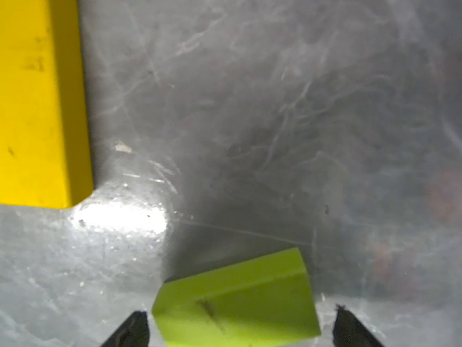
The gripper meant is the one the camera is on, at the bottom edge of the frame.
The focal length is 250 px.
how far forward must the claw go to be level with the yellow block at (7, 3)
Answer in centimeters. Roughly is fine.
That'd be 2 centimeters.
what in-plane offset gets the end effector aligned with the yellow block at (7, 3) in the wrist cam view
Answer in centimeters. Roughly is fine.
Approximately 6 centimeters to the left and 10 centimeters up.
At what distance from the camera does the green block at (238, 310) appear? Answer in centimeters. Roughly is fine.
Close to 9 centimeters.
